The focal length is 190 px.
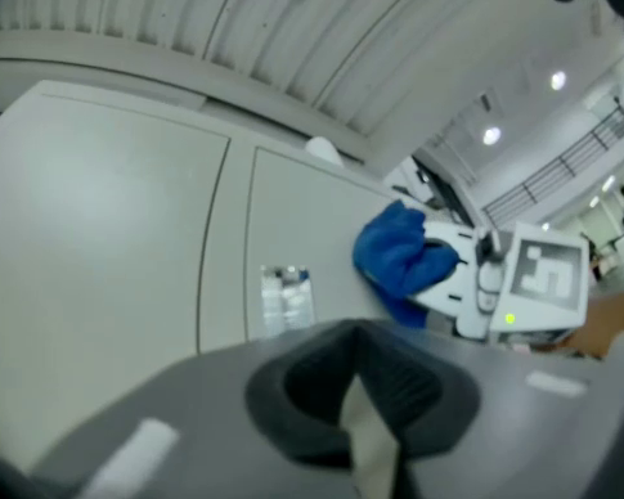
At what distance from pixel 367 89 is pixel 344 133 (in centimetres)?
34.2

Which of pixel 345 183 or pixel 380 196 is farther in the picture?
pixel 380 196

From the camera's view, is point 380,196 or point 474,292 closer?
point 474,292

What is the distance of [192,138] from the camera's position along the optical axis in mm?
174

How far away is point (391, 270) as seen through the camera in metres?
0.148

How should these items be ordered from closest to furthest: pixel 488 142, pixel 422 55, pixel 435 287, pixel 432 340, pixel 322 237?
pixel 432 340 < pixel 435 287 < pixel 322 237 < pixel 422 55 < pixel 488 142

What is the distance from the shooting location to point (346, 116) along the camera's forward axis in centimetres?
117.0

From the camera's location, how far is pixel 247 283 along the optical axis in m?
0.151

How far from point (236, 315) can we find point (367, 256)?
0.388 ft

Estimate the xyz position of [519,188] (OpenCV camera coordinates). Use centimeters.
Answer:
(530.8, -145.7, 310.7)

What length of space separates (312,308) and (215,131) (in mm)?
214

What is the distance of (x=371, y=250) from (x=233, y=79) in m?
1.245

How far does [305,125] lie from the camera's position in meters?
1.055

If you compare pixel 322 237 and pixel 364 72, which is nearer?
pixel 322 237

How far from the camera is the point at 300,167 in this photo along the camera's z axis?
0.786 feet

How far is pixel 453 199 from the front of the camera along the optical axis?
3.765m

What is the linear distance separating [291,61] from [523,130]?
5.710 metres

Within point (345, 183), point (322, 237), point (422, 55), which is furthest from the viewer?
point (422, 55)

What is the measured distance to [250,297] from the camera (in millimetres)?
147

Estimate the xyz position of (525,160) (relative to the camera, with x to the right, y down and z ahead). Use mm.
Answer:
(5322, -2153, 2736)

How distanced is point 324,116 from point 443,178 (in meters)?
4.181

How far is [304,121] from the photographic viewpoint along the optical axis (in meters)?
1.037

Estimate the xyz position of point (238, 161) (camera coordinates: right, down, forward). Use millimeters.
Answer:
(-81, -91, 194)
